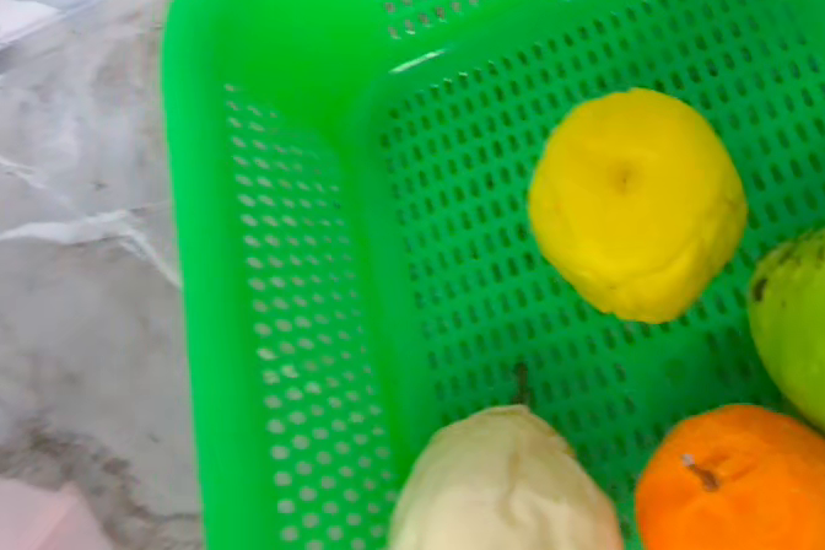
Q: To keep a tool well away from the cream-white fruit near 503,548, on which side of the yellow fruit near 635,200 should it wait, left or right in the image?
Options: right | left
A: right
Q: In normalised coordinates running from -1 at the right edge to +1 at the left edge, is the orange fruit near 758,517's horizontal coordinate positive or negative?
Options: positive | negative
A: negative
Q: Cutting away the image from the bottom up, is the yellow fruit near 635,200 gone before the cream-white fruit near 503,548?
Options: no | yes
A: no
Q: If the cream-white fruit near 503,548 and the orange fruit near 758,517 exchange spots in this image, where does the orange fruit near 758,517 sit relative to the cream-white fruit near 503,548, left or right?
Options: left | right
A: left
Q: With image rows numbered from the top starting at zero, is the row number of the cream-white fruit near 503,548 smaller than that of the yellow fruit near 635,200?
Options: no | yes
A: no
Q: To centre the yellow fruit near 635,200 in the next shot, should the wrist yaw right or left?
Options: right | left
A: right
